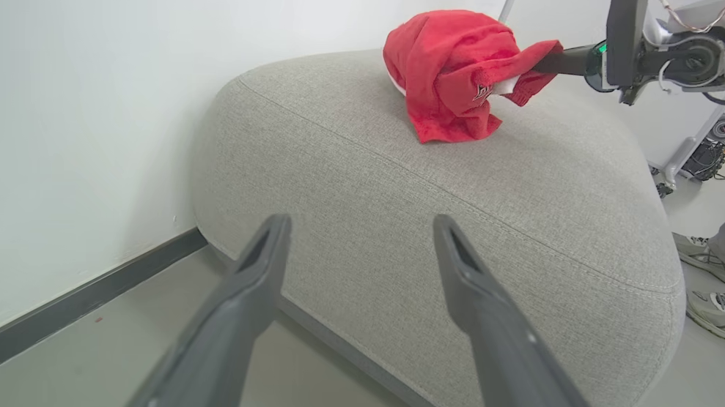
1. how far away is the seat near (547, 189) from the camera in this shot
33.1cm
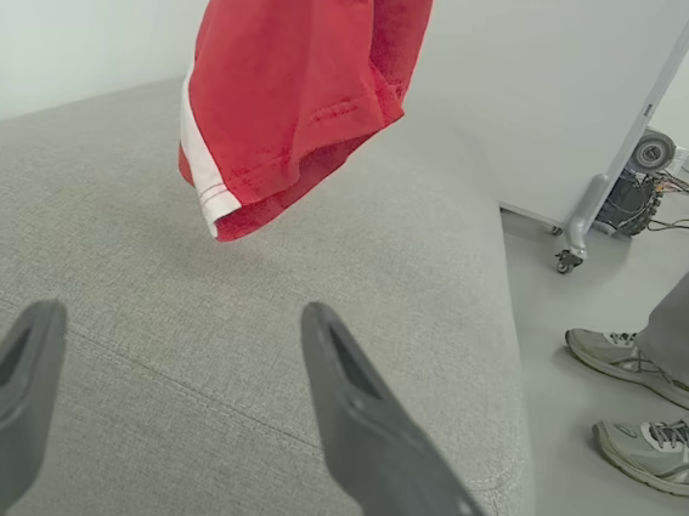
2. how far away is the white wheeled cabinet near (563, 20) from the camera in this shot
155.4cm
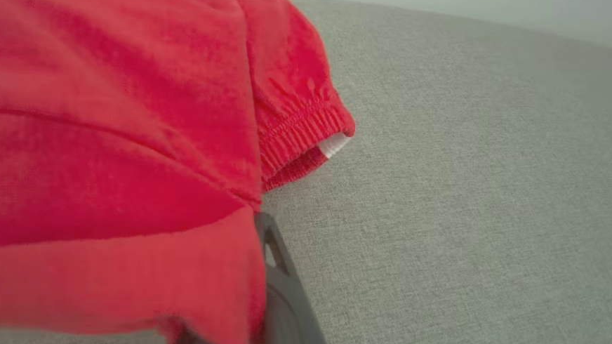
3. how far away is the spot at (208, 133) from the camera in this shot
11.0cm
